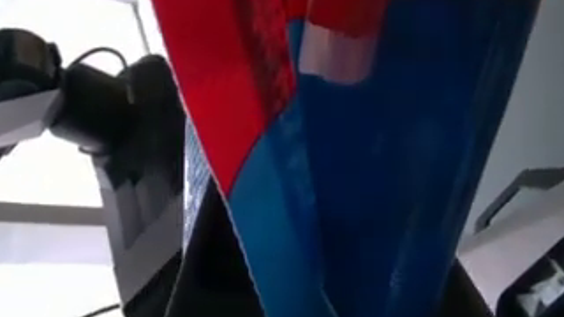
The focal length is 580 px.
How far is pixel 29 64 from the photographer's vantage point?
1.681 feet

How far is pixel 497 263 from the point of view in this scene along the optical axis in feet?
3.429

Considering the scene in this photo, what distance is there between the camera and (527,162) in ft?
3.859

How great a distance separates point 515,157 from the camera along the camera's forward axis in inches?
47.23

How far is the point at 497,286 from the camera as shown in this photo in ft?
3.400

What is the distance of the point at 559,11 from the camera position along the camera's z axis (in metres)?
1.164

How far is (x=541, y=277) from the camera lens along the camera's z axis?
3.185ft

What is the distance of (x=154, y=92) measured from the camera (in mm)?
589
